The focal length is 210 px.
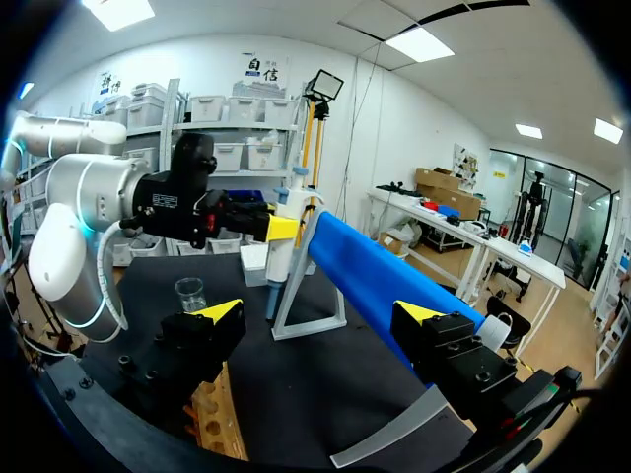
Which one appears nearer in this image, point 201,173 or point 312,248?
point 201,173

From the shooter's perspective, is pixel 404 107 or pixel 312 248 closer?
pixel 312 248

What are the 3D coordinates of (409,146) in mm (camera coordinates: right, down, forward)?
(1390, -1299, 2824)

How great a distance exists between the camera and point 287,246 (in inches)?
9.66

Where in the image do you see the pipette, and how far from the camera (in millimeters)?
(283, 251), 246 millimeters

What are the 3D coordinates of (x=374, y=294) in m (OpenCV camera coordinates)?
(0.052, 0.061, 0.187)

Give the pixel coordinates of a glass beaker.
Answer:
(190,293)

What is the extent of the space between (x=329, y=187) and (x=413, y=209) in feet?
3.569

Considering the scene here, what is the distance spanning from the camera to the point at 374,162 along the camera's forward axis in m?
2.683

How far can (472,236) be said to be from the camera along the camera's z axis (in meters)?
1.302

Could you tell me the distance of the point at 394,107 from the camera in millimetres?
2512

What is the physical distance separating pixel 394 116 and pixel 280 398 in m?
3.213

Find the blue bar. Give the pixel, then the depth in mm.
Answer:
(385, 281), 178 mm

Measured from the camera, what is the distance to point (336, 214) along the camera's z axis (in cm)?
271.2

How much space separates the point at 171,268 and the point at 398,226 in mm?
3162

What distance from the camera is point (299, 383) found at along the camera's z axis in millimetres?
286

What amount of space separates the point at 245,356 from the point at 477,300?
87.94 inches

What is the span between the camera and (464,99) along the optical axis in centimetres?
234.9

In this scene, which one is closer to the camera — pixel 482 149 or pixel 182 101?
pixel 182 101

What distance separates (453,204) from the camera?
2546 mm
